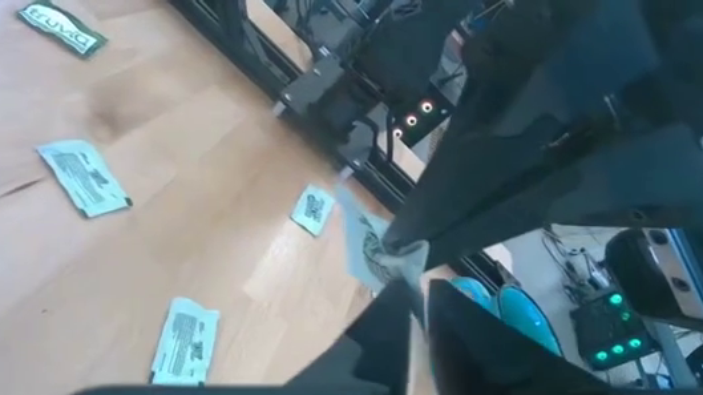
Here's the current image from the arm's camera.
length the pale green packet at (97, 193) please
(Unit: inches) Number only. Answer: 2.4
